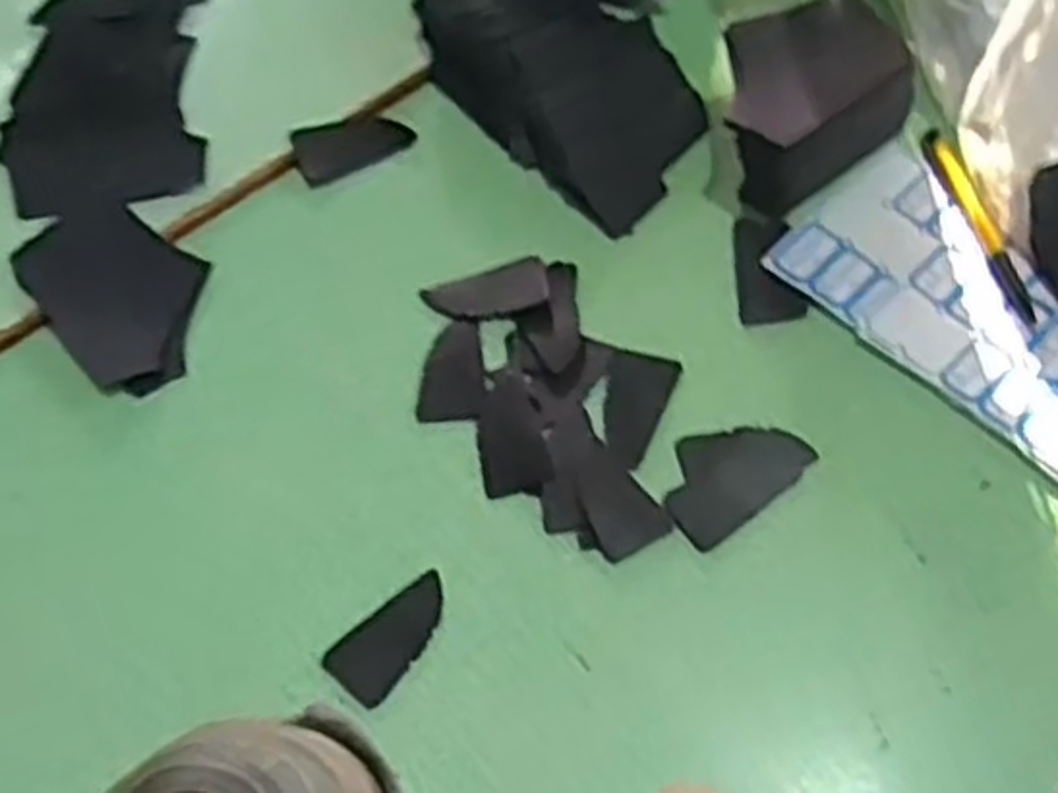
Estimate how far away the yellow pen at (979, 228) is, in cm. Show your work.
Edge pixels: (928, 132), (1036, 324)
Physical size across the line of sight ≈ 11.9 cm
Apparent size = √((1036 - 928)² + (324 - 132)²) = 220 px
Focal length ≈ 1200 px
Distance = focal length × physical size / apparent size = 1200 × 11.9 / 220 = 64.9 cm
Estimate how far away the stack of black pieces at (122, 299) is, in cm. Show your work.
Edge pixels: (57, 219), (180, 376)
Physical size across the line of sight ≈ 10.5 cm
Apparent size = √((180 - 57)² + (376 - 219)²) = 199 px
Distance = focal length × physical size / apparent size = 1200 × 10.5 / 199 = 63.3 cm
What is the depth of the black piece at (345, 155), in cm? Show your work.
Edge pixels: (292, 164), (413, 130)
Physical size across the line of sight ≈ 7.1 cm
Apparent size = √((413 - 292)² + (164 - 130)²) = 126 px
Distance = focal length × physical size / apparent size = 1200 × 7.1 / 126 = 67.6 cm
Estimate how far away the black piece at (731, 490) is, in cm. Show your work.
Edge pixels: (676, 529), (793, 434)
Physical size across the line of sight ≈ 7.4 cm
Apparent size = √((793 - 676)² + (529 - 434)²) = 151 px
Distance = focal length × physical size / apparent size = 1200 × 7.4 / 151 = 58.8 cm
